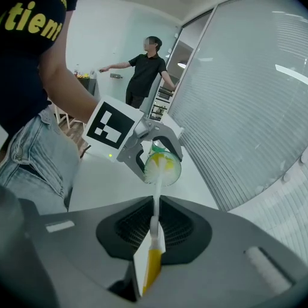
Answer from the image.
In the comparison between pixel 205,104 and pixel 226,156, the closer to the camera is pixel 226,156.
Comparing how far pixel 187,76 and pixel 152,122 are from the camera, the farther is pixel 187,76.
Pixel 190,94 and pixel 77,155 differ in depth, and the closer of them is pixel 77,155.
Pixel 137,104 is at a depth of 129.2 centimetres.
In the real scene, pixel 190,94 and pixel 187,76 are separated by 26.2 centimetres, point to point.
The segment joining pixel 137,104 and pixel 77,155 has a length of 128.2 centimetres.
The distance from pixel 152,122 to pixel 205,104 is 60.3 centimetres.
